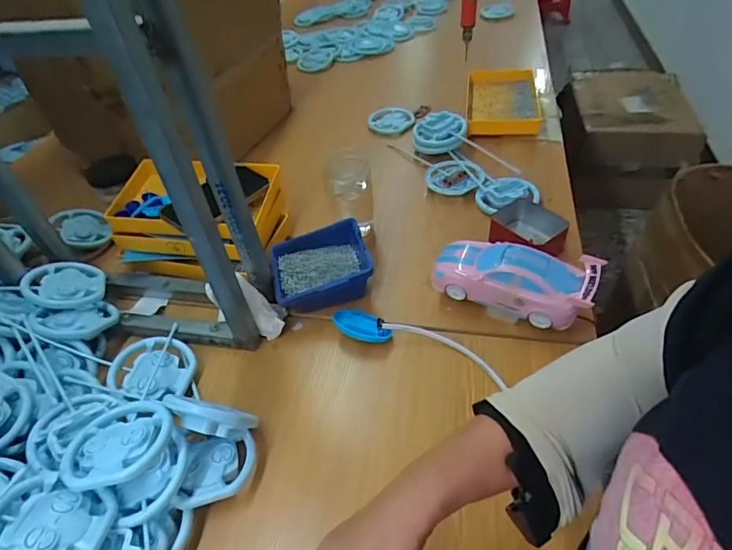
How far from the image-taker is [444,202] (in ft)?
2.56

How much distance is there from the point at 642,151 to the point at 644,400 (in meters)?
1.38

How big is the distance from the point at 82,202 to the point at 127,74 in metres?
0.66

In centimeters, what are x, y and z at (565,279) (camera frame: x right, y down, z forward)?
(24.3, 0.5, 57.0)

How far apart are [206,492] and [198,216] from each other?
0.929 ft

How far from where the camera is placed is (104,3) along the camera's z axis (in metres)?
0.34

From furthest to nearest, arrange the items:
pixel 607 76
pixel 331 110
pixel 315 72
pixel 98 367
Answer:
pixel 607 76
pixel 331 110
pixel 315 72
pixel 98 367

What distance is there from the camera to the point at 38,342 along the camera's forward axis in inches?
22.87

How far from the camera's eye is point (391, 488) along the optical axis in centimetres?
33.3

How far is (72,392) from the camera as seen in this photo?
0.55m

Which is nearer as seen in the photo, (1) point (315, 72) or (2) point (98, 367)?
(2) point (98, 367)

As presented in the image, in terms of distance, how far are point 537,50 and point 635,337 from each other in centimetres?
121.8

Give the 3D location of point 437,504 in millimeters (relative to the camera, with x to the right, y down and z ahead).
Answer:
(48, 156, 318)

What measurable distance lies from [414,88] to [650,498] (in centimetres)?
111.8

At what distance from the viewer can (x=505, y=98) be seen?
93.4cm

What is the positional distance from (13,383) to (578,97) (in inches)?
61.44

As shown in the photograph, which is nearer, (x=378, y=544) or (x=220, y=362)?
(x=378, y=544)

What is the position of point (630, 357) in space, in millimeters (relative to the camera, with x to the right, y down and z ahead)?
(192, 60, 340)

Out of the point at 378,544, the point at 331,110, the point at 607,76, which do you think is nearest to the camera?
the point at 378,544

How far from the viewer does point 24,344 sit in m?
0.57

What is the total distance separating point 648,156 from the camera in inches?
57.29

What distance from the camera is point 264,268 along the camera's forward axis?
63.6 centimetres

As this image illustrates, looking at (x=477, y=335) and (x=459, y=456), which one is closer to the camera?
(x=459, y=456)
